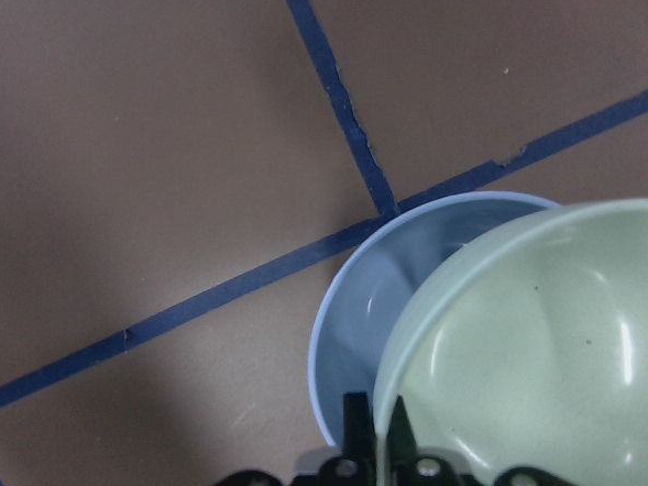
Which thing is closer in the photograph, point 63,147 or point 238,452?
point 63,147

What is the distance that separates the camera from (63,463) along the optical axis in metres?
0.261

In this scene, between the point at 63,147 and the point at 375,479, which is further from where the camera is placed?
the point at 63,147

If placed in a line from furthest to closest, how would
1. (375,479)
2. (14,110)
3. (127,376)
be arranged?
(127,376) → (14,110) → (375,479)

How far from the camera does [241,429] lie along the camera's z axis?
0.260 metres

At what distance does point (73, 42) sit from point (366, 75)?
129 mm

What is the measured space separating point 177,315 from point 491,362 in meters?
0.146

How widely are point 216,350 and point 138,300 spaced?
0.044 metres

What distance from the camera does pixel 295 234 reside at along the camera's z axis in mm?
242

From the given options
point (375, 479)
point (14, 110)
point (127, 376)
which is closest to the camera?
point (375, 479)

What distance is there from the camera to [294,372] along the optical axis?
255mm

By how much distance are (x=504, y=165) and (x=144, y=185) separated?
0.549ft

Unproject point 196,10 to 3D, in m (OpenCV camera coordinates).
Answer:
(-0.055, -0.101, 0.223)

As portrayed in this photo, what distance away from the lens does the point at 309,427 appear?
0.857ft

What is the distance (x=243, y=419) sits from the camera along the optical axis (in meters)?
0.259

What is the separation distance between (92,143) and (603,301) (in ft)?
0.716

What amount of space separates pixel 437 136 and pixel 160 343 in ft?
0.542

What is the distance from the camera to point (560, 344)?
0.591 feet

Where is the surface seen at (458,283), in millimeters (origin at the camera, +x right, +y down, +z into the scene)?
(43, 13, 162)

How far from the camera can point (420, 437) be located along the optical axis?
0.173 metres

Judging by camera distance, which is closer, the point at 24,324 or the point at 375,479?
the point at 375,479

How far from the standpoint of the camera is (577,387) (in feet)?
0.588

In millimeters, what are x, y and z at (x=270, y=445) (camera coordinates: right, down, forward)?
(-28, 104, 263)
